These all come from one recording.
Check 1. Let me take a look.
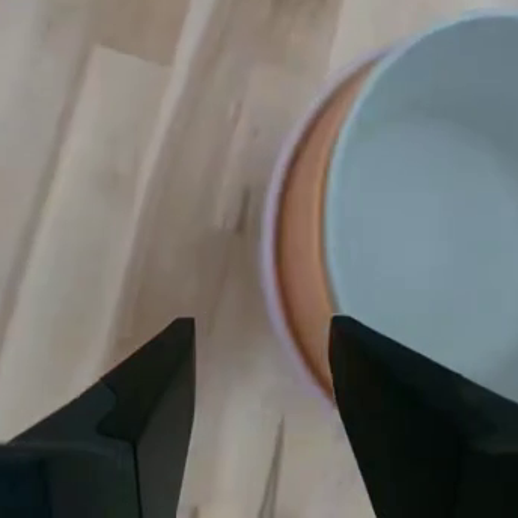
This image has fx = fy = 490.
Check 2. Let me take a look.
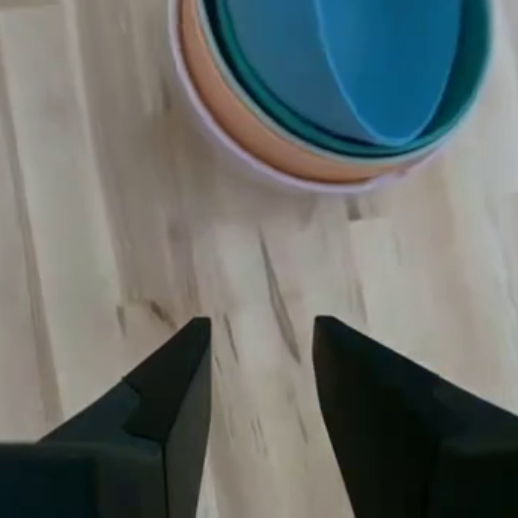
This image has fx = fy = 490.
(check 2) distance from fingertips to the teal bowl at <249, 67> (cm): 16.0
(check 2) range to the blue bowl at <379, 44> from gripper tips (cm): 21.1
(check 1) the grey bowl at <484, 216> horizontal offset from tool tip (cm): right: 12.6
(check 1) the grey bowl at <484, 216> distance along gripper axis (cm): 14.2
